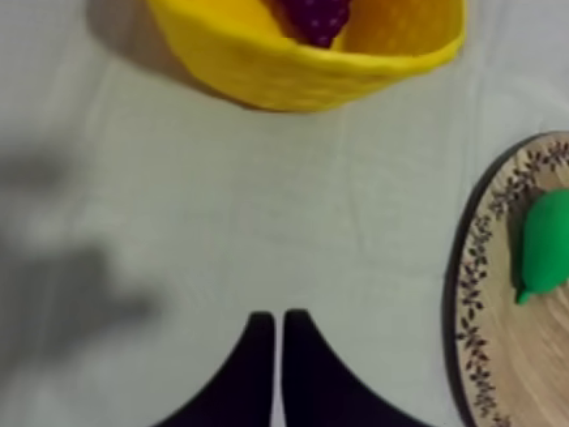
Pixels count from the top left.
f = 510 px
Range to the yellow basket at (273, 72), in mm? Roughly 268 millimeters.
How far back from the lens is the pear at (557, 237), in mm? Roughly 338 millimeters.
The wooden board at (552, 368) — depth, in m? Roughly 0.377 meters.
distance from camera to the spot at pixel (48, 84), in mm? Roughly 316 millimeters.
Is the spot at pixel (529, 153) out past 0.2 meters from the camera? Yes.
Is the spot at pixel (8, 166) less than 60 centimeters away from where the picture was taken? Yes.
